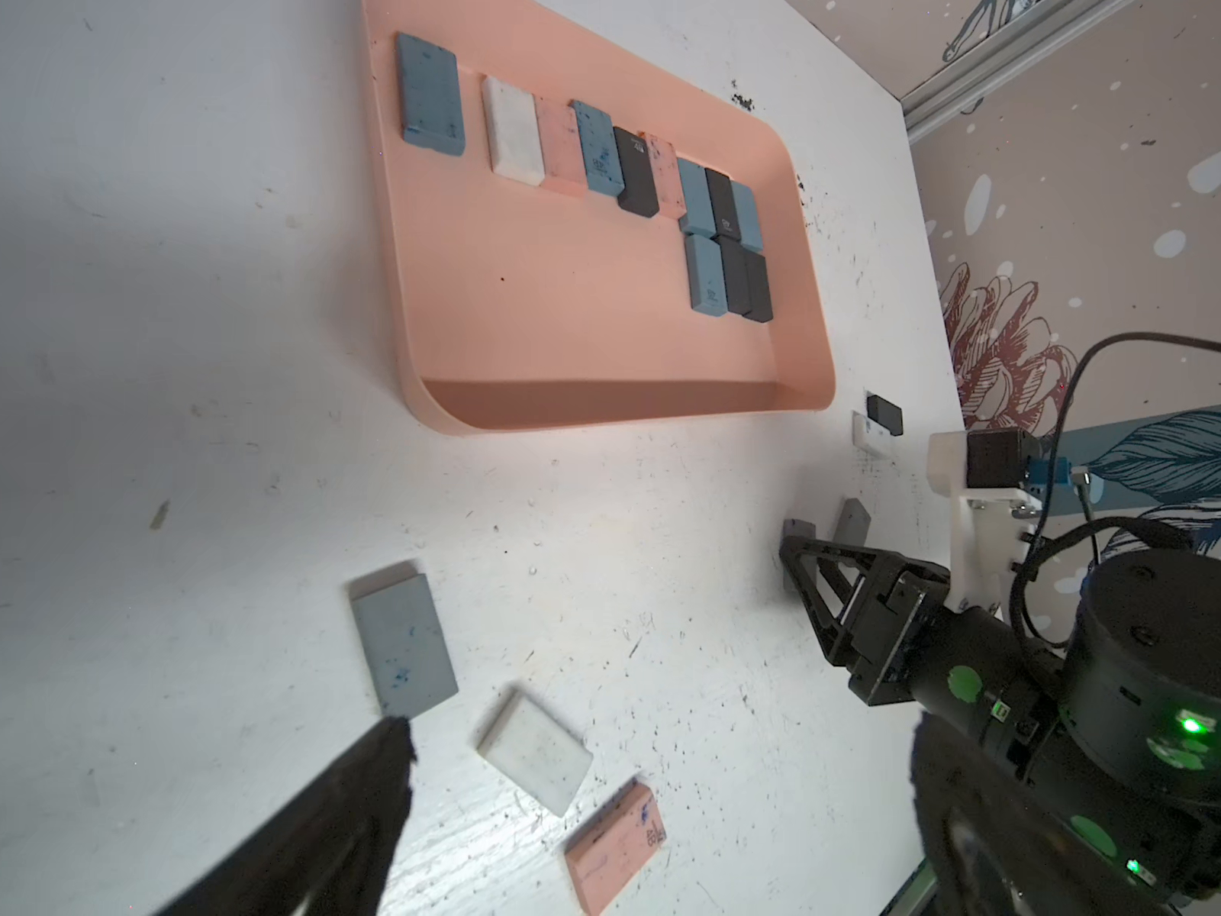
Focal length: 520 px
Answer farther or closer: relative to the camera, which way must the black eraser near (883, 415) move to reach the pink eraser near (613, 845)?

closer

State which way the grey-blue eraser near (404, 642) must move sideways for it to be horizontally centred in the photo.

right

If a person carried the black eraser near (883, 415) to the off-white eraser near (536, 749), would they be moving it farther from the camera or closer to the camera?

closer

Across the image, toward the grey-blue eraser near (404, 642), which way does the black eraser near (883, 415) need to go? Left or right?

left

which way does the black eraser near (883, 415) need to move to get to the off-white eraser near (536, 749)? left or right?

left

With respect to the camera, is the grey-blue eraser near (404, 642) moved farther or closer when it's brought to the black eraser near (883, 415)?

farther

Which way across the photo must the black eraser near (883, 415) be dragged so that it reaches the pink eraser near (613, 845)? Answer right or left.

left

